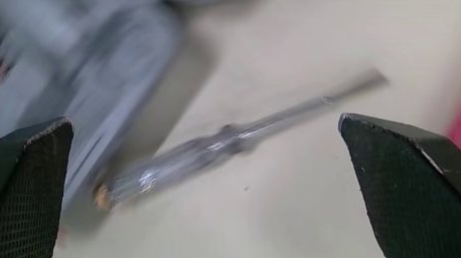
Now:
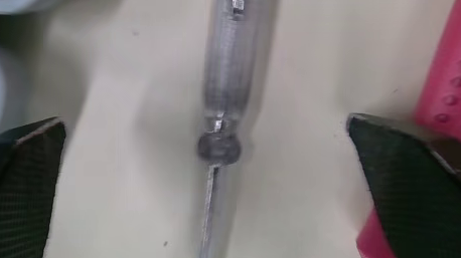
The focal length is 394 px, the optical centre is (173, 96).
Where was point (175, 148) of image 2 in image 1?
[271, 120]
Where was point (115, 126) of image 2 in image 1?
[229, 97]
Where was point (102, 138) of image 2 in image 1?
[217, 103]
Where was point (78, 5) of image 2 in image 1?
[224, 7]
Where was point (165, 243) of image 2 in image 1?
[247, 191]
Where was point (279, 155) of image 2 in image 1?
hidden
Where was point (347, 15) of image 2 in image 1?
[417, 48]
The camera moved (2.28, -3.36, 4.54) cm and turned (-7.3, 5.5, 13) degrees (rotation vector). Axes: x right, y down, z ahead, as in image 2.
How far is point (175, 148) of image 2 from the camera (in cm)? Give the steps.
In image 1: (271, 120)
Lens distortion: small
Corrected for the turn = (271, 120) rotated by (7.3, -5.5, -13) degrees = (229, 52)
Shift in y = 52 - 148 = -96 px
Pixels from centre = 52 - 96 = -44 px
Depth = (focal length * move down - pixels from centre * move ahead) / shift = (394 * (-3.36) - (-44) * 4.54) / (-96) = (-1323.84 - (-199.76)) / (-96) = -1124.08 / (-96) = 11.7 cm
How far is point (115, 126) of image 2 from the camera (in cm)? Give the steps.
In image 1: (229, 97)
Lens distortion: small
Corrected for the turn = (229, 97) rotated by (7.3, -5.5, -13) degrees = (185, 39)
Shift in y = 39 - 126 = -87 px
Pixels from centre = 39 - 96 = -57 px
Depth = (focal length * move down - pixels from centre * move ahead) / shift = (394 * (-3.36) - (-57) * 4.54) / (-87) = (-1323.84 - (-258.78)) / (-87) = -1065.06 / (-87) = 12.2 cm
